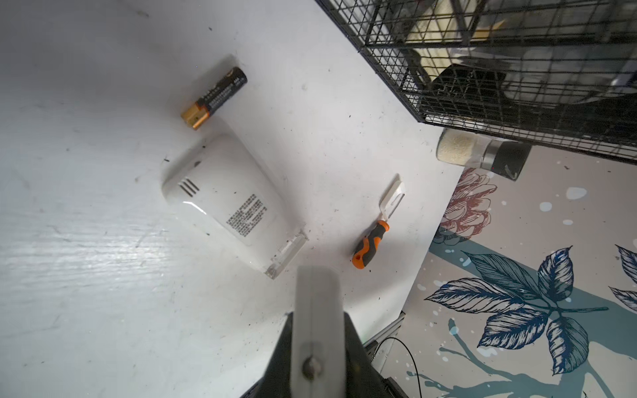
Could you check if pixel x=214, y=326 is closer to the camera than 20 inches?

Yes.

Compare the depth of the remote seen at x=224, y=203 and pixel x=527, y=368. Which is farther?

Pixel x=527, y=368.

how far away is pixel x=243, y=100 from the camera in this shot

14.7 centimeters.

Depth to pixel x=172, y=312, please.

16.3 centimeters.

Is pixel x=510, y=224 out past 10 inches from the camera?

Yes.

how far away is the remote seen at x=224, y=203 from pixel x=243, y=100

6.4 centimeters.

